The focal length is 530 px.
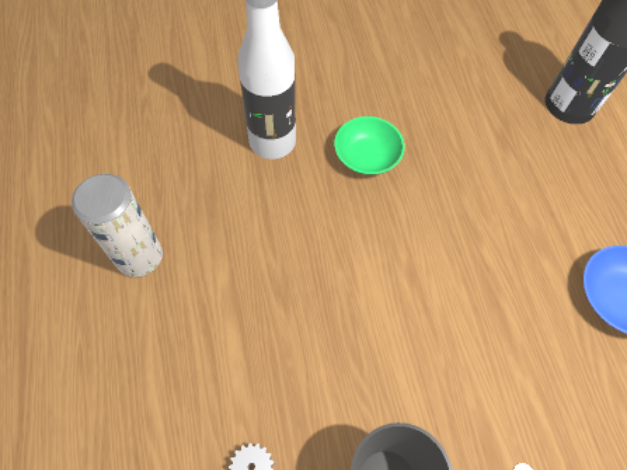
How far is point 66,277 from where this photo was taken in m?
0.599

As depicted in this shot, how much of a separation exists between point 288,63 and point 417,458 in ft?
1.335

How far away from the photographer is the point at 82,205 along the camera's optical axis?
0.488 m

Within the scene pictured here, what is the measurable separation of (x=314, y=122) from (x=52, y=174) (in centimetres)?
33.1

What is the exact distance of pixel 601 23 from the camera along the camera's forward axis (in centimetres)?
59.6

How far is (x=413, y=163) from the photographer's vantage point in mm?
678

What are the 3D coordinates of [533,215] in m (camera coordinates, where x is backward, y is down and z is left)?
(-0.648, -0.024, -0.268)

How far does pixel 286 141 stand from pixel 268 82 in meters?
0.109

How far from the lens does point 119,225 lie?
1.636 feet

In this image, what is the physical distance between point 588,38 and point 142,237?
54.8cm

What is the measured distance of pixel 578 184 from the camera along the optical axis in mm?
669

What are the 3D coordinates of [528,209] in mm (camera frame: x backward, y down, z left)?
(-651, -31, -263)

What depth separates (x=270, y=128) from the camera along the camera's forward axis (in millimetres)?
622

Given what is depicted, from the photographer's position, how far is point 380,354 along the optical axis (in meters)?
0.566

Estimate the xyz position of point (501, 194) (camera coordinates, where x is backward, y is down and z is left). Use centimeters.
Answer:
(-66.0, -5.0, -23.3)

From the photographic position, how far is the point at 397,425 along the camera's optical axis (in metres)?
0.449
